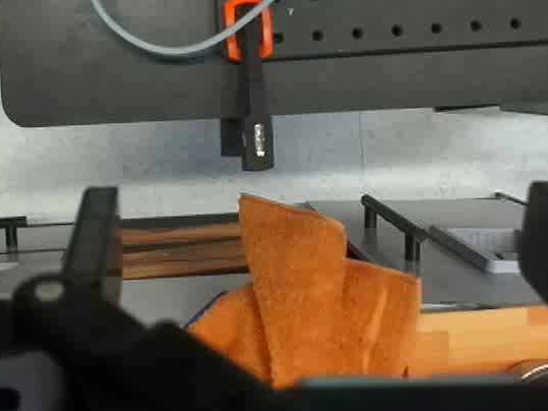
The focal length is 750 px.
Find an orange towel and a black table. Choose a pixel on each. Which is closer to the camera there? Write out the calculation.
Orange towel: pixel (326, 301), depth ≈ 64.6 cm
Black table: pixel (122, 89), depth ≈ 58.0 cm
Compare the depths: 58.0 < 64.6
Answer: black table
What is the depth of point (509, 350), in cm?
67.3
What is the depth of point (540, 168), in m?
1.344
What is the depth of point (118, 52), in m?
0.578
